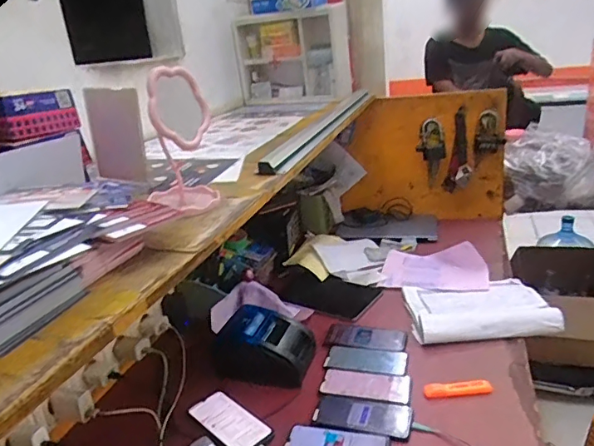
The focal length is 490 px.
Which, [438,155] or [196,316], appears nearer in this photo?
[196,316]

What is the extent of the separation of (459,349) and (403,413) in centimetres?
24.1

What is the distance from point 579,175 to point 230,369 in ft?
4.30

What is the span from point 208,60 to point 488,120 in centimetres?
92.9

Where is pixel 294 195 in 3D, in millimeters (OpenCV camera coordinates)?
(-8, -88, 1561)

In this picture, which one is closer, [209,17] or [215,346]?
[215,346]

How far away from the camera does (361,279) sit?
1374mm

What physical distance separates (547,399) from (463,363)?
4.125 ft

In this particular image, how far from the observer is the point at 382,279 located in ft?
4.41

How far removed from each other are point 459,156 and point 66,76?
4.059 feet

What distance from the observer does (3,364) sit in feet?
1.19

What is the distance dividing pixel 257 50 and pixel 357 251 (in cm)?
76.0

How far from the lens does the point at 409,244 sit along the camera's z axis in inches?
61.21

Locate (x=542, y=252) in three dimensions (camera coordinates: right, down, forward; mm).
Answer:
(1181, 142, 2373)

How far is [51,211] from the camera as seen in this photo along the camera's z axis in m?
0.48

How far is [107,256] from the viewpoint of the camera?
0.50 m

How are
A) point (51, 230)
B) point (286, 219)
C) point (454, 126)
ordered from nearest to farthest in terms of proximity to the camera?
1. point (51, 230)
2. point (286, 219)
3. point (454, 126)

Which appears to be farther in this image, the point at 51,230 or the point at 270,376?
the point at 270,376

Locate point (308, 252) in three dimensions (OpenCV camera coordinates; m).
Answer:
(0.034, 0.087, 1.453)

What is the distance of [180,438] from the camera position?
2.814 feet

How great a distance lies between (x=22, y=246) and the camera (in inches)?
15.48

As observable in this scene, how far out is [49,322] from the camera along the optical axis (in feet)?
1.36

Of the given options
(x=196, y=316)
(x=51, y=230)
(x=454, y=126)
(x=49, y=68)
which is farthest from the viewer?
(x=454, y=126)
